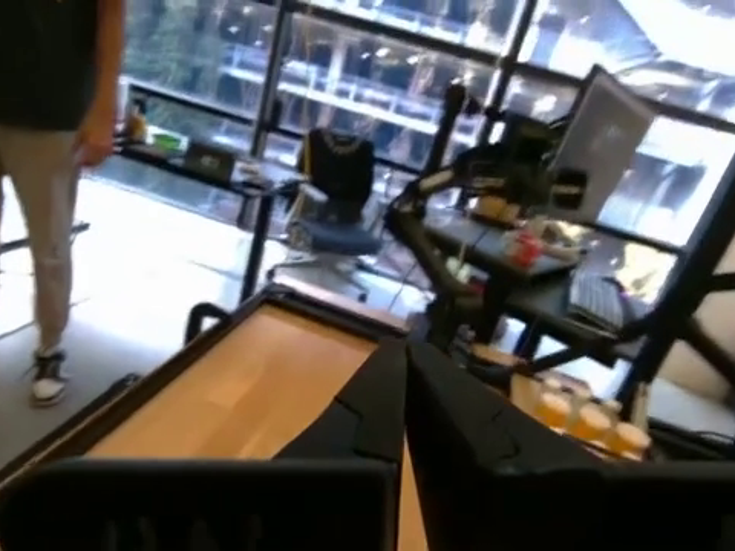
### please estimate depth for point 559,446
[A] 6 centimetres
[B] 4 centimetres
A

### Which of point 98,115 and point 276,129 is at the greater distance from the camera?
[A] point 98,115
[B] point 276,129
B

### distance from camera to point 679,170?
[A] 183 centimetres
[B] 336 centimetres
B

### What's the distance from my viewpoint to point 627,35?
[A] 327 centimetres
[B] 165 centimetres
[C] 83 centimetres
A

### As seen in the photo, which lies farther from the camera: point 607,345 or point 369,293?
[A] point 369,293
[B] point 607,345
A

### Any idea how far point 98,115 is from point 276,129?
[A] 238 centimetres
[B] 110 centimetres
A

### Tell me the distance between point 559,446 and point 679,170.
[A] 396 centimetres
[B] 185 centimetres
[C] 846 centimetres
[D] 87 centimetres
A

